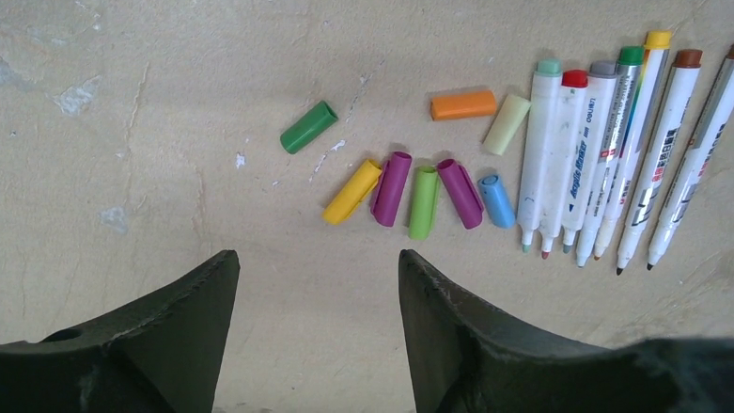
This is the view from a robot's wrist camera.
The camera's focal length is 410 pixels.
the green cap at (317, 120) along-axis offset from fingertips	0.081 m
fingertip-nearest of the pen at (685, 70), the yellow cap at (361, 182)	the yellow cap
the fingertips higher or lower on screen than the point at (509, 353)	higher
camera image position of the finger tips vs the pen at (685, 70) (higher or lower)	lower
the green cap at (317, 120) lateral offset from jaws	left by 0.005 m
